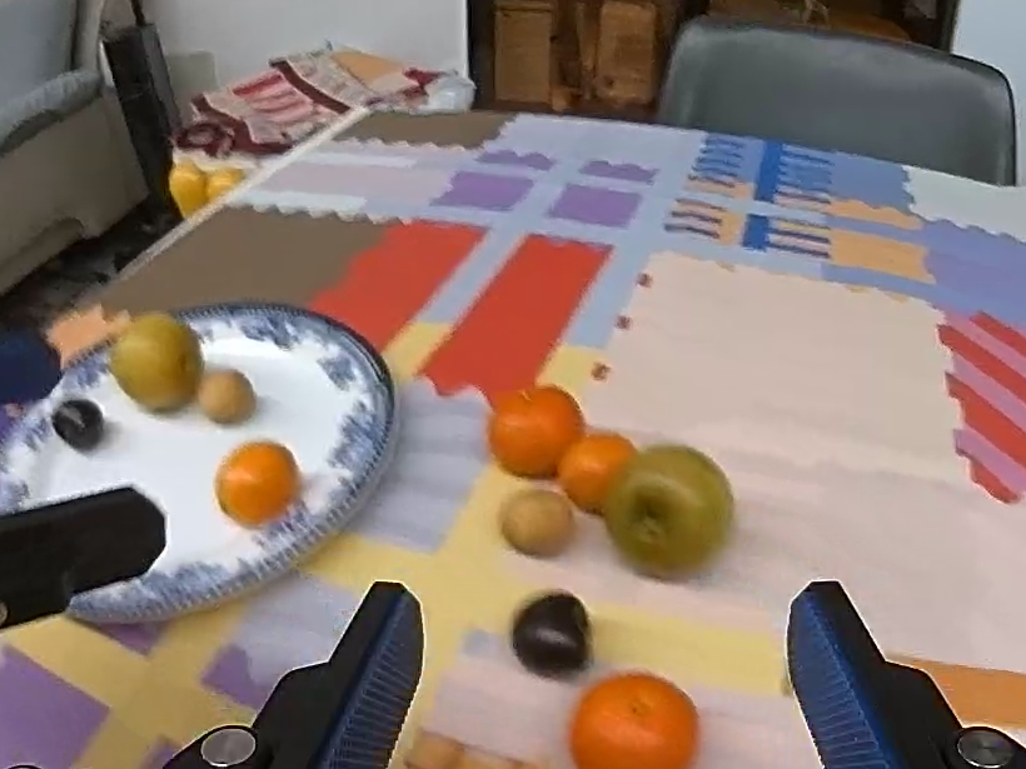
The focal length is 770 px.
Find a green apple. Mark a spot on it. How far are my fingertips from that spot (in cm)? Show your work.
Where the fingertips would meet: at (611, 602), depth ≈ 12.9 cm
Green apple: at (670, 508), depth ≈ 27.1 cm
Ahead = object depth − fingertip depth = 27.1 − 12.9 = 14.2 cm
Right of the fingertips ≈ 2.2 cm
Down from the fingertips ≈ 0.5 cm
Straight-line distance = √(ahead² + right² + down²) = √(14.2² + 2.2² + 0.5²) = 14.4 cm
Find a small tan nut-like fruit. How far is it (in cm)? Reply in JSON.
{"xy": [228, 395], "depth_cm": 33.5}
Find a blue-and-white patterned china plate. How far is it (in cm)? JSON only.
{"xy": [357, 405], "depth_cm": 35.2}
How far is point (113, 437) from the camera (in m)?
0.33
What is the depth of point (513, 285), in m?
0.46
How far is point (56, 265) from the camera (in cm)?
185.7
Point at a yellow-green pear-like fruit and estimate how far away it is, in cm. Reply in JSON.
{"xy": [157, 361], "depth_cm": 32.9}
